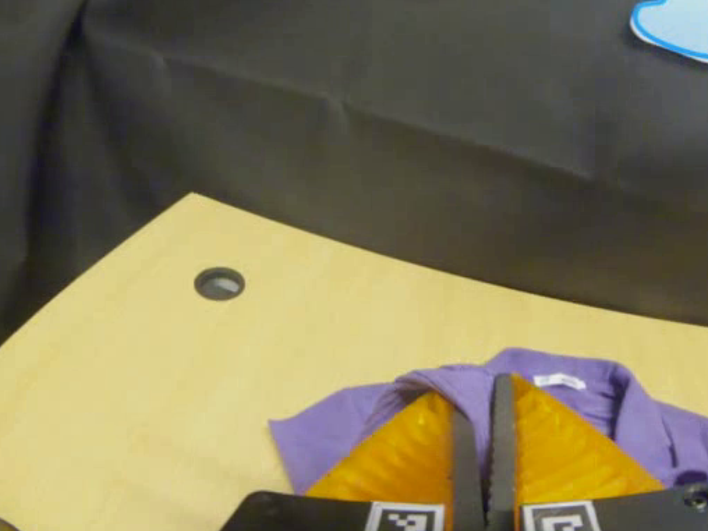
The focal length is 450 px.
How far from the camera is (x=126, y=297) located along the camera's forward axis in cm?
46.8

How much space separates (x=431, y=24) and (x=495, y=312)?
0.41m

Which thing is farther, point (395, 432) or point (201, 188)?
point (201, 188)

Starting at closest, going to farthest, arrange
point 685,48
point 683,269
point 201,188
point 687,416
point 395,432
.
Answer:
1. point 395,432
2. point 685,48
3. point 687,416
4. point 683,269
5. point 201,188

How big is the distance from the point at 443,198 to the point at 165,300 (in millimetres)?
368

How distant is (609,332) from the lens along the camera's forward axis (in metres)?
0.51

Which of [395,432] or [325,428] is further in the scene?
[325,428]

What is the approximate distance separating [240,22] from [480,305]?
54.8 cm

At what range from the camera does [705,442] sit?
34.2 centimetres

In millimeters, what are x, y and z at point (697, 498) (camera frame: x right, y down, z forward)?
(60, 58, 58)

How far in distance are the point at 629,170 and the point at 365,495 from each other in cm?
49.6

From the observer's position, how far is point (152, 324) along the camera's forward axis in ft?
1.47

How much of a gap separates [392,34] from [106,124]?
63.3cm

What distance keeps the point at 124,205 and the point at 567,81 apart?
87.9 cm

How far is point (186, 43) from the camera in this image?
1.938ft

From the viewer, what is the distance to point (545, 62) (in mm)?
409

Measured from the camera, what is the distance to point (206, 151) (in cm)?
68.1

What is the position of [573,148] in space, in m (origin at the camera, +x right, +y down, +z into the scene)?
(0.247, -0.149, 0.445)

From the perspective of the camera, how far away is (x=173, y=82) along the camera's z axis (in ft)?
2.10

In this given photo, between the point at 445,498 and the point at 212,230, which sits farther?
the point at 212,230

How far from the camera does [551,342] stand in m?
0.49

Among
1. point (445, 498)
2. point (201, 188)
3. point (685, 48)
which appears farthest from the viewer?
point (201, 188)

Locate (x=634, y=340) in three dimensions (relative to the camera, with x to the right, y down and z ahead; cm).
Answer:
(35.3, 12.8, 49.2)
